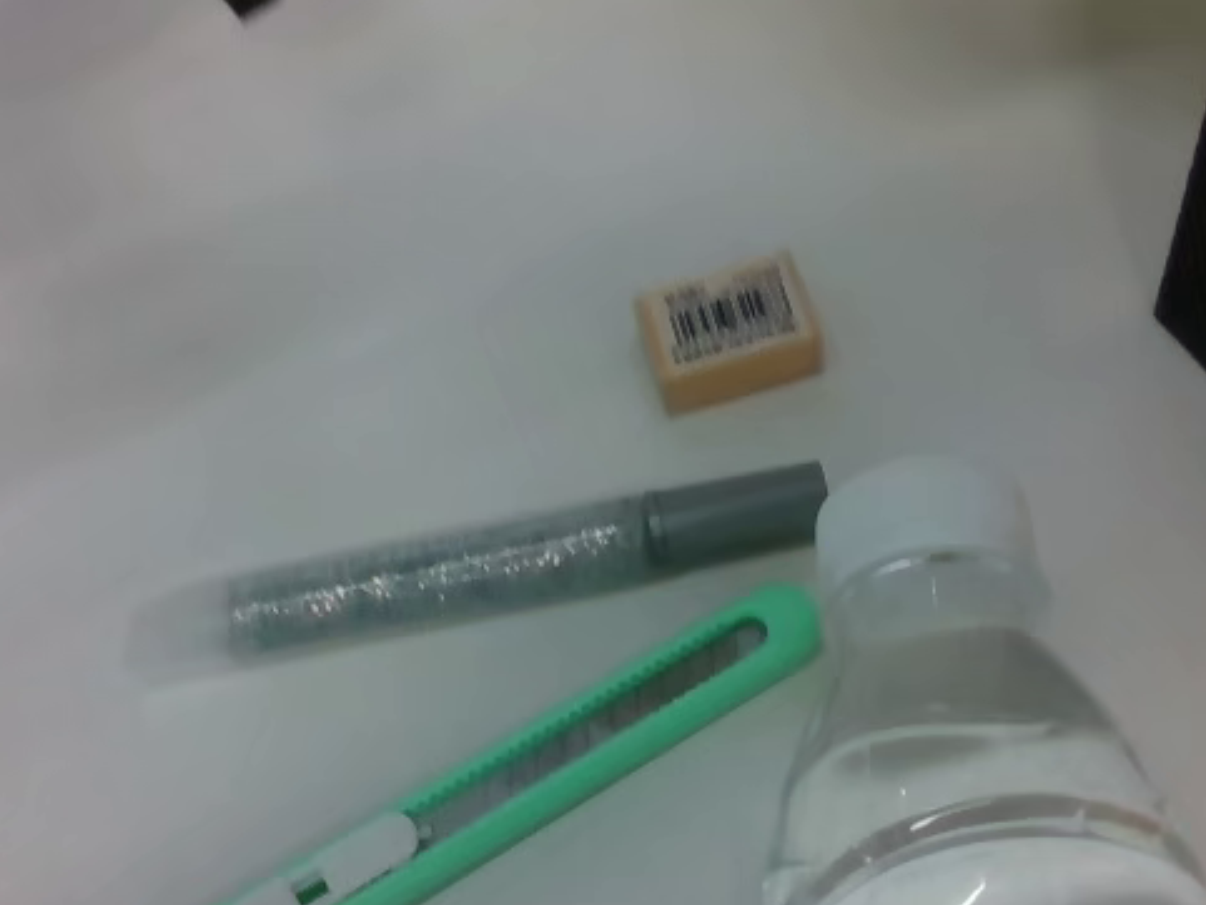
- Test: the eraser at pixel 733,334 width greater than 6cm?
- Nope.
- How far does the camera sit from the eraser at pixel 733,334? (in cm)
- It's roughly 28.3cm from the lens.
